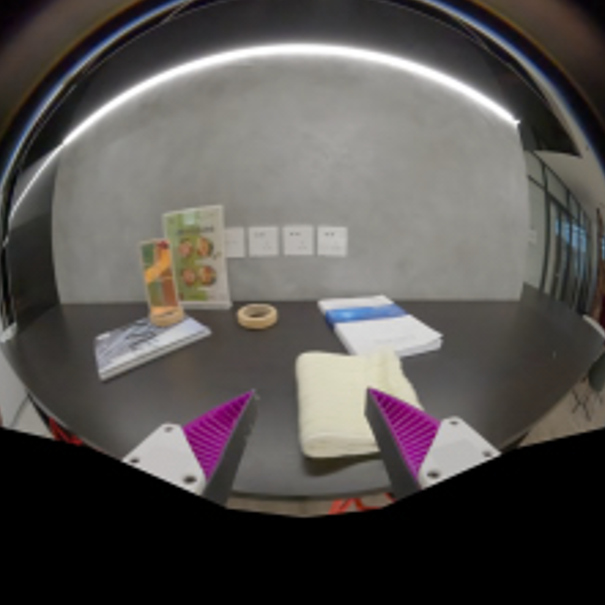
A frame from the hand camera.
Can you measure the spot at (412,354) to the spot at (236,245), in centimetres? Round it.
I get 56 centimetres.

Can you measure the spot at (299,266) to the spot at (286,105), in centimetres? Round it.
I get 53 centimetres.

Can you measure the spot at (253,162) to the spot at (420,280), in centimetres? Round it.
I get 65 centimetres.

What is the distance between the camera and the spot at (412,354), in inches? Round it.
18 inches, roughly.

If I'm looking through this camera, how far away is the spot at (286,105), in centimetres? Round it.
55 centimetres, roughly.

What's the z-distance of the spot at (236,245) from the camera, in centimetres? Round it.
That's 69 centimetres.

